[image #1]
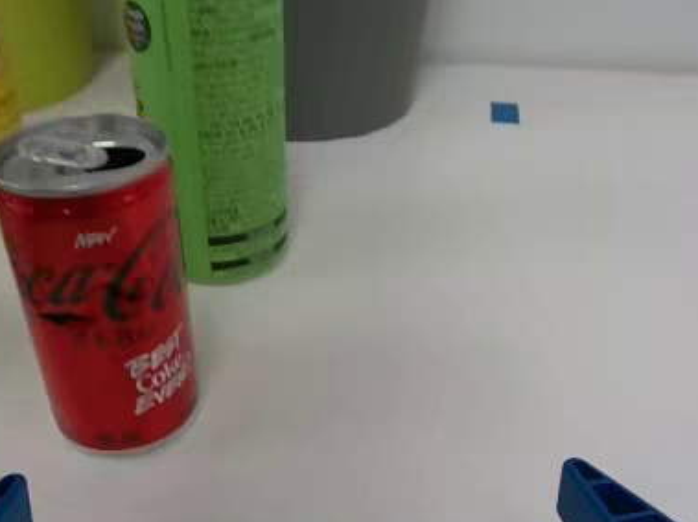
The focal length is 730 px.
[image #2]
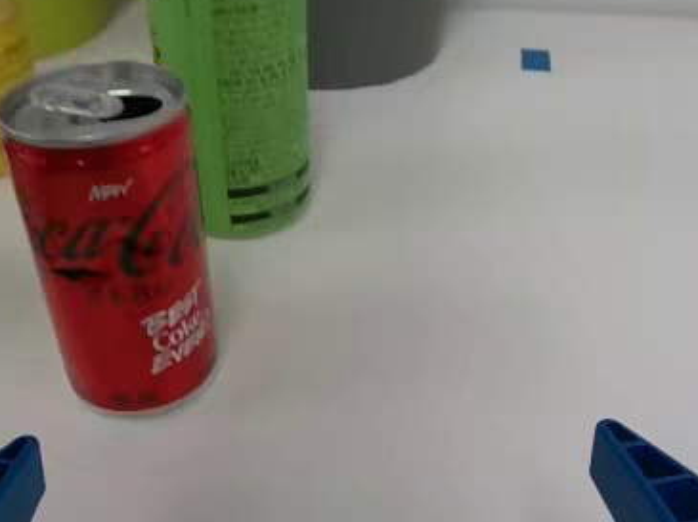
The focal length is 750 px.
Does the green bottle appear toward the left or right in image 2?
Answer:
left
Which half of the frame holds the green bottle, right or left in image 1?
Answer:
left
